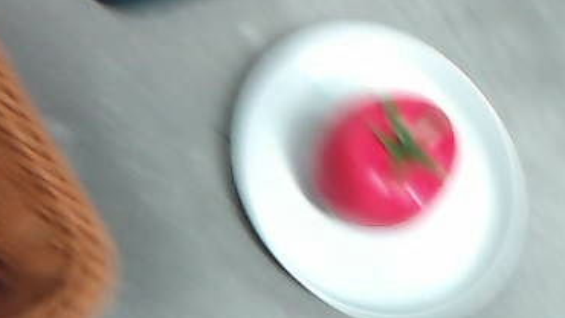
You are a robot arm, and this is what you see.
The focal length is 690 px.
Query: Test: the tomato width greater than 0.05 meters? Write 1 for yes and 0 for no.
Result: 1
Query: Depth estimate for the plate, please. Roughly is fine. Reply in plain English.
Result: About 0.43 meters from the camera.
